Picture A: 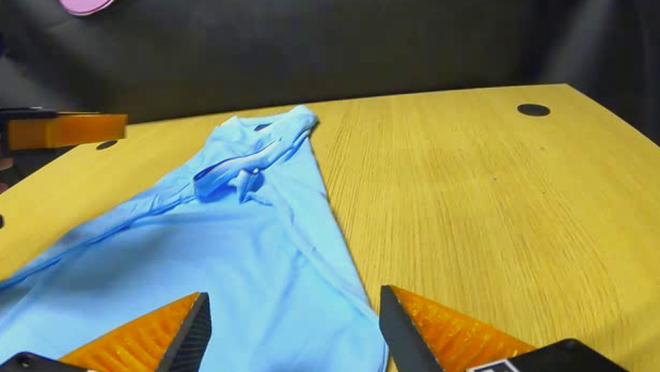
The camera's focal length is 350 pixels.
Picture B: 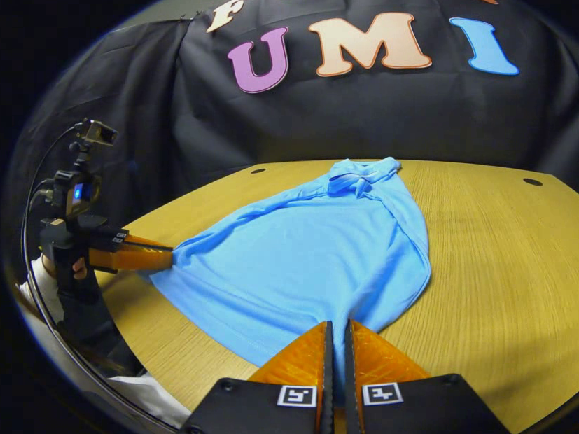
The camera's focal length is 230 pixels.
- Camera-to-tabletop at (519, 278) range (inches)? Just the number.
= 4.6
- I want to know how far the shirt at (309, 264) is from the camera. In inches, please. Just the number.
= 9.2
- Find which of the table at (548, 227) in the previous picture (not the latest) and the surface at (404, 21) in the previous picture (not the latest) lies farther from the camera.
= surface at (404, 21) in the previous picture (not the latest)
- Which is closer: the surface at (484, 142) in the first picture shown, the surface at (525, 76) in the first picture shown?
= surface at (484, 142) in the first picture shown
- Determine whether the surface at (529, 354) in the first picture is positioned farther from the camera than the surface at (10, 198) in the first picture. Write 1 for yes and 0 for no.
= 0
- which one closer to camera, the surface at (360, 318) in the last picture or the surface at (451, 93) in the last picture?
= surface at (360, 318) in the last picture
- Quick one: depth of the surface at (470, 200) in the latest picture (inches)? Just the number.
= 11.0
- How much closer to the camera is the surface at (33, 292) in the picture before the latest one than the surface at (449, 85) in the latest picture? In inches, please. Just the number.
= 6.7
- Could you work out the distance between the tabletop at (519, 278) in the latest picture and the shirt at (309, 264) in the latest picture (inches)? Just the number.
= 8.7
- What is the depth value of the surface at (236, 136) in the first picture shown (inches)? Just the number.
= 21.2
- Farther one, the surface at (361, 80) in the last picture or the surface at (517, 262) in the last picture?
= surface at (361, 80) in the last picture
